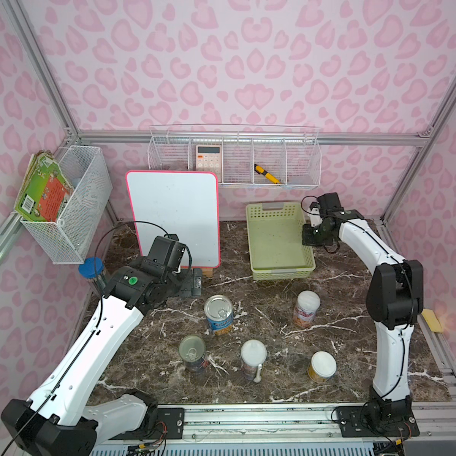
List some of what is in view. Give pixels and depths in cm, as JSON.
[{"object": "pink can white lid", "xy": [308, 301], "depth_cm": 84.9}, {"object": "orange can white lid", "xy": [322, 366], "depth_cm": 77.8}, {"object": "blue can silver top", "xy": [220, 321], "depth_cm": 82.6}, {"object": "yellow can white lid", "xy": [254, 352], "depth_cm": 73.8}, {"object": "blue lid pencil tube", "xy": [89, 269], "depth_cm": 83.2}, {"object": "green red book", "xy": [45, 189], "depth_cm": 74.8}]
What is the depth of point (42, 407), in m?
0.383
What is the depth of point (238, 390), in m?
0.806
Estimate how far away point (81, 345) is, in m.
0.425
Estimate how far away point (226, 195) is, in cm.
118.8
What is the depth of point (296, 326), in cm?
91.9
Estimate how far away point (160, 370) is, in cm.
84.4
